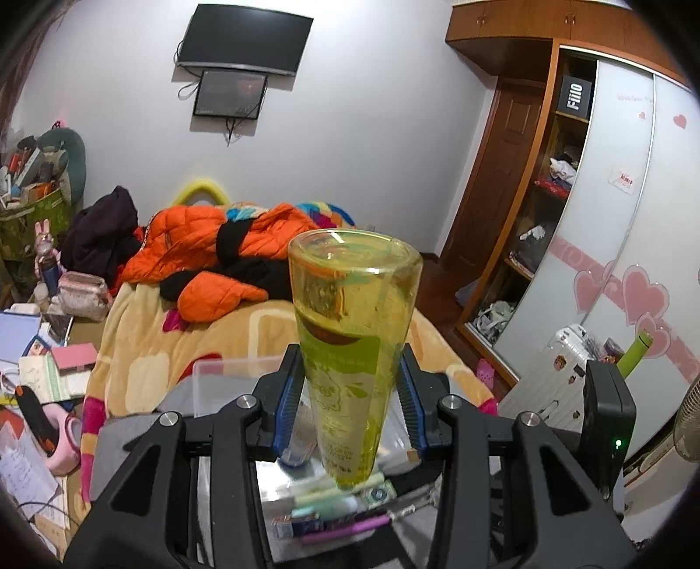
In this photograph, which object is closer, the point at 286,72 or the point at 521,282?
the point at 286,72

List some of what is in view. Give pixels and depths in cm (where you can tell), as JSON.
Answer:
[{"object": "wardrobe", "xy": [613, 219]}, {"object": "tall yellow-green bottle", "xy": [350, 333], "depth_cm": 8.8}, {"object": "clear plastic box", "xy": [228, 377]}]

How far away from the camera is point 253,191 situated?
162.8 centimetres

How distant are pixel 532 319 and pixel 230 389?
1466mm

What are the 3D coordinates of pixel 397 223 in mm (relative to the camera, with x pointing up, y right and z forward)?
(524, 420, 2333)

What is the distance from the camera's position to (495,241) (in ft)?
6.68

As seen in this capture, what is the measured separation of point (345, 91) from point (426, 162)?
0.94 meters

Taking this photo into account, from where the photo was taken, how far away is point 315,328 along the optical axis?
91 mm

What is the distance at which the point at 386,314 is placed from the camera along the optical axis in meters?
0.09

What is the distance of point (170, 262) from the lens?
0.62 m

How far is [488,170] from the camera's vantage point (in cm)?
203.6

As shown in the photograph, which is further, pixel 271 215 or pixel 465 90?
pixel 465 90

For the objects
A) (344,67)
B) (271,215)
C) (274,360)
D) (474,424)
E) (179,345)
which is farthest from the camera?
(344,67)

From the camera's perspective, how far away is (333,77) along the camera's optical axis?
137.9 cm

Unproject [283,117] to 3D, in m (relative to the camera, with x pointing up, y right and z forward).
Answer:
(1.037, -0.423, 1.423)

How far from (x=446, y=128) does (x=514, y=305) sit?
1543mm

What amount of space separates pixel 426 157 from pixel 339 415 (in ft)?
7.56

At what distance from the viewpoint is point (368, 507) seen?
22.2 centimetres
